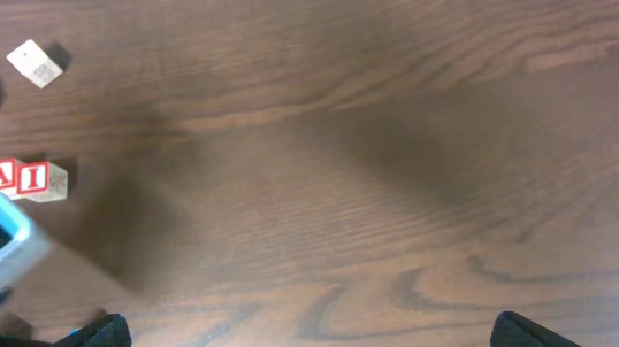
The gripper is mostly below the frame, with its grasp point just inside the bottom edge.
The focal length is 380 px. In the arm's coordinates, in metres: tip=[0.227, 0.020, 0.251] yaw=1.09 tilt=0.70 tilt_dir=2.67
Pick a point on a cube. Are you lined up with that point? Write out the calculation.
Cube: pixel (41, 177)
Going straight down, the gripper lands at: (309, 319)
Gap right in the picture ≈ -0.254 m
Gap up in the picture ≈ 0.126 m
Picture right, in the arm's axes = (cos(yaw), sin(yaw)) = (cos(1.09), sin(1.09)) = (0.462, 0.887)
Picture up, in the arm's axes = (-sin(yaw), cos(yaw)) = (-0.887, 0.462)
Move = gap right · picture right + gap up · picture up = -0.254 · (0.462, 0.887) + 0.126 · (-0.887, 0.462) = (-0.229, -0.167) m
Target = tip + move = (0.227, 0.020) + (-0.229, -0.167) = (-0.002, -0.147) m
Distance to move = √((-0.229)² + (-0.167)²) = 0.283 m
Lined up (within 0.02 m)? 0.283 ≥ 0.02, so no
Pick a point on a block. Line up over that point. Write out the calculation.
Block: pixel (29, 59)
Going straight down, the gripper lands at: (309, 319)
Gap right in the picture ≈ -0.292 m
Gap up in the picture ≈ 0.254 m
Picture right, in the arm's axes = (cos(yaw), sin(yaw)) = (cos(1.09), sin(1.09)) = (0.462, 0.887)
Picture up, in the arm's axes = (-sin(yaw), cos(yaw)) = (-0.887, 0.462)
Move = gap right · picture right + gap up · picture up = -0.292 · (0.462, 0.887) + 0.254 · (-0.887, 0.462) = (-0.360, -0.142) m
Target = tip + move = (0.227, 0.020) + (-0.360, -0.142) = (-0.133, -0.122) m
Distance to move = √((-0.360)² + (-0.142)²) = 0.387 m
Lined up to begin with (within 0.02 m)? 0.387 ≥ 0.02, so no
